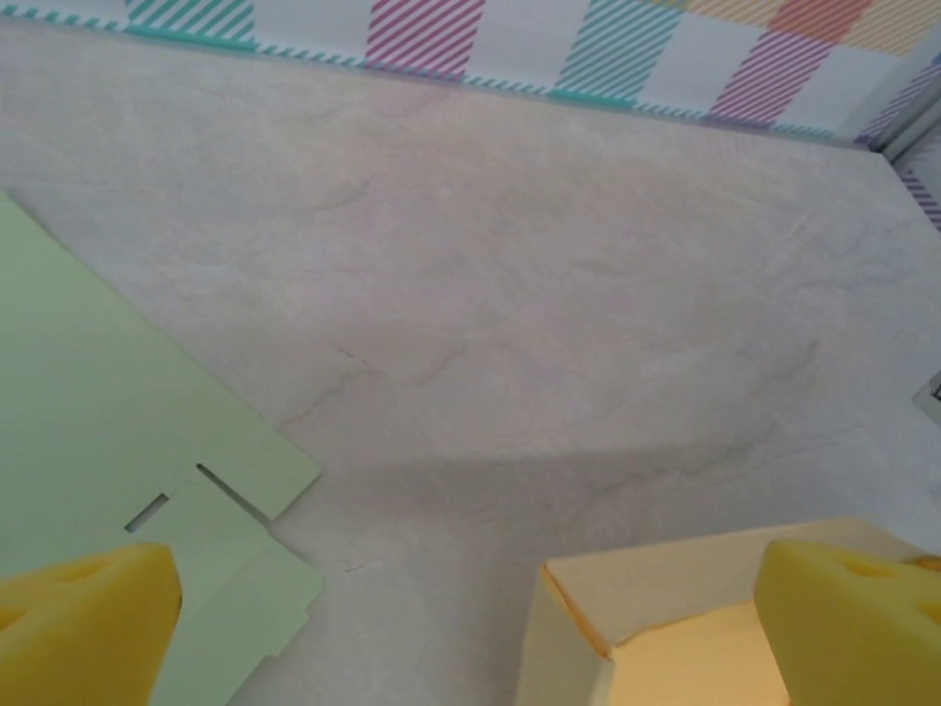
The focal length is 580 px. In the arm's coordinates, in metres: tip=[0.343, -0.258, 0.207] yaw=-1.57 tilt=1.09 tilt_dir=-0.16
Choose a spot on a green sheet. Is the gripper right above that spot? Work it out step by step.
Green sheet: pixel (112, 418)
Going straight down, the gripper lands at: (333, 683)
Error right in the picture: about -0.116 m
Error up in the picture: about 0.106 m
Picture right, in the arm's axes = (cos(yaw), sin(yaw)) = (cos(-1.57), sin(-1.57)) = (0.001, -1.000)
Picture up, in the arm's axes = (-sin(yaw), cos(yaw)) = (1.000, 0.001)
Move = error right * picture right + error up * picture up = -0.116 * (0.001, -1.000) + 0.106 * (1.000, 0.001) = (0.106, 0.116) m
Goal = tip + move = (0.343, -0.258) + (0.106, 0.116) = (0.449, -0.142) m
Length of the move = sqrt(0.106^2 + 0.116^2) = 0.157 m
Lined up (within 0.02 m)? 0.157 >= 0.02, so no
